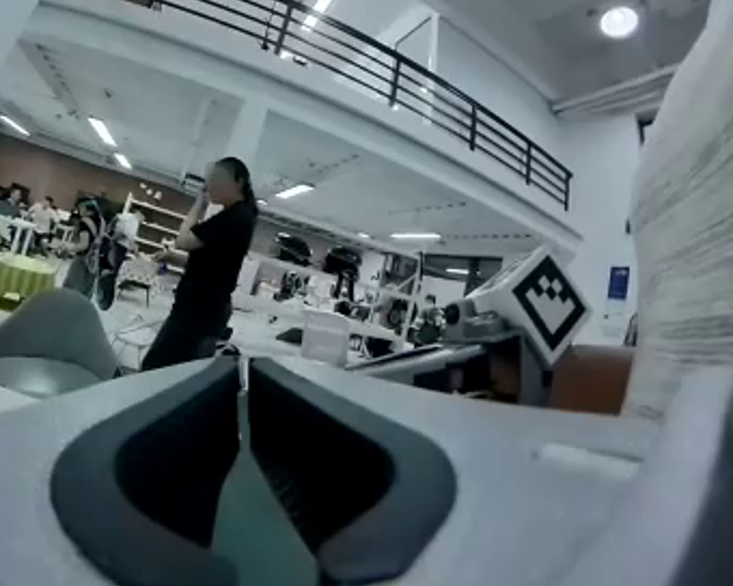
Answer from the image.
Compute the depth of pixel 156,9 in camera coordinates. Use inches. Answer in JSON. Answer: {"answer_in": 67}
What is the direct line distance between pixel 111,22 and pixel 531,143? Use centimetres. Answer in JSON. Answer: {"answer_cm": 556}
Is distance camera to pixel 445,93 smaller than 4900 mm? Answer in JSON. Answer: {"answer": true}
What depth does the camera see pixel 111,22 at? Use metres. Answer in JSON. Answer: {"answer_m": 1.42}
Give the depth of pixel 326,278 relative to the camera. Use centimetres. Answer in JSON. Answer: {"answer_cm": 305}
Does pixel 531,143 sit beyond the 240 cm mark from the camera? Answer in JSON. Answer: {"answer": true}
